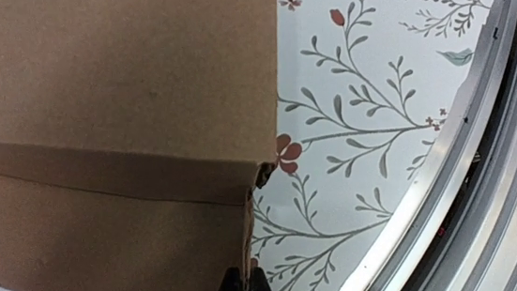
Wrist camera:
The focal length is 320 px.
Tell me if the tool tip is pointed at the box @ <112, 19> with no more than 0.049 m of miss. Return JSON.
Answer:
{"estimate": false}
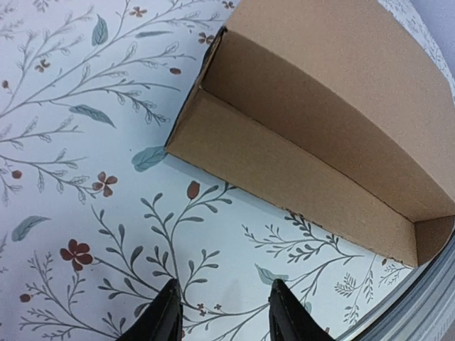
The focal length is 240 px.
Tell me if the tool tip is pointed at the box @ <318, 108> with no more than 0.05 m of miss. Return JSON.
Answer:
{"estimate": false}
